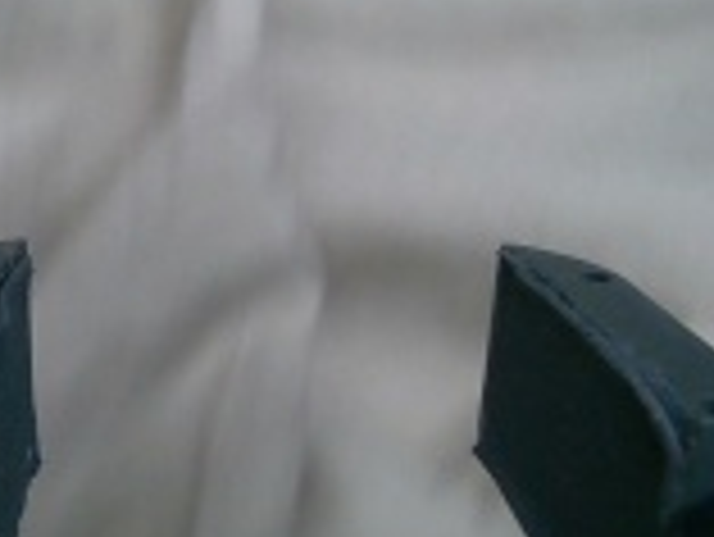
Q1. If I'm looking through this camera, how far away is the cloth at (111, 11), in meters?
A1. Approx. 0.198 m.

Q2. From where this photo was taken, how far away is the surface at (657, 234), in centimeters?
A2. Approx. 21.2 cm.

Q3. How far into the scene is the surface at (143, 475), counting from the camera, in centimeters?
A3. Approx. 15.6 cm.

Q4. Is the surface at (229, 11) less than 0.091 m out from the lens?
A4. No.

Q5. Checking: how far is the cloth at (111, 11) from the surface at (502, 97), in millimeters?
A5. Approx. 84 mm.

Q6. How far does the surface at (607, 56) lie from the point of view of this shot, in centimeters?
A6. Approx. 23.2 cm.

